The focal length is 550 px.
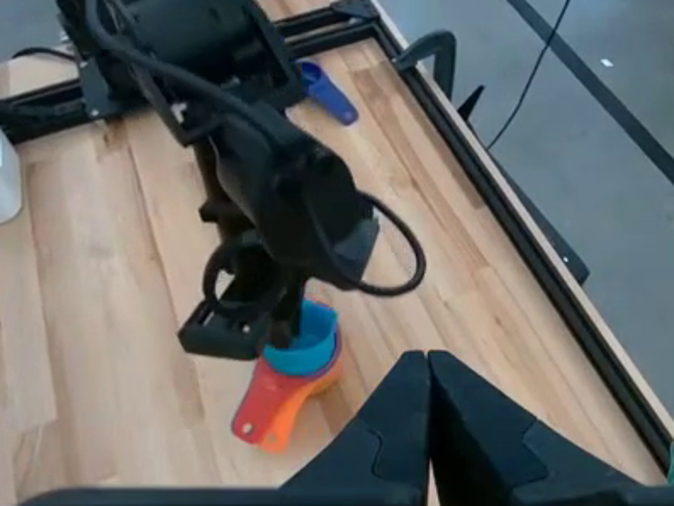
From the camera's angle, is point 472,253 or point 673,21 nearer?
point 472,253

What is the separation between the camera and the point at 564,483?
0.056 m

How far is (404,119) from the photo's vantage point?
29.90 inches

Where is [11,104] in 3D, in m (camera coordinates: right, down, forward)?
(-0.438, -0.199, 0.782)

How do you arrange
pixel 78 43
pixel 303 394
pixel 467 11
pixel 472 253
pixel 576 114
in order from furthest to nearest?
pixel 467 11 → pixel 576 114 → pixel 78 43 → pixel 472 253 → pixel 303 394

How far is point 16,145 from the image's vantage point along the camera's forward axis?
0.781 metres

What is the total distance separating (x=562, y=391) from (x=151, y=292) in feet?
1.512

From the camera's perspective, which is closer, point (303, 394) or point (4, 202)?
point (303, 394)

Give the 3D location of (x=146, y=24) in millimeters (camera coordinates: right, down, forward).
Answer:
(-99, -120, 301)

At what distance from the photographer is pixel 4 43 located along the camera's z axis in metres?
2.163

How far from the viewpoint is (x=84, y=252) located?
0.678m

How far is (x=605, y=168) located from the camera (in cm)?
171.2

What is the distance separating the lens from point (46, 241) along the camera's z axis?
689mm

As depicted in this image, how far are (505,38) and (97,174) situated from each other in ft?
5.886

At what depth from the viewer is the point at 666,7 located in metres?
2.125

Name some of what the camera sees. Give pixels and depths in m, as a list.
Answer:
- dark-blue cup (325, 92): 0.769 m

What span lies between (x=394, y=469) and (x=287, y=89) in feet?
0.958

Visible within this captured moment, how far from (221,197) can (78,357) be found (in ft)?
1.112
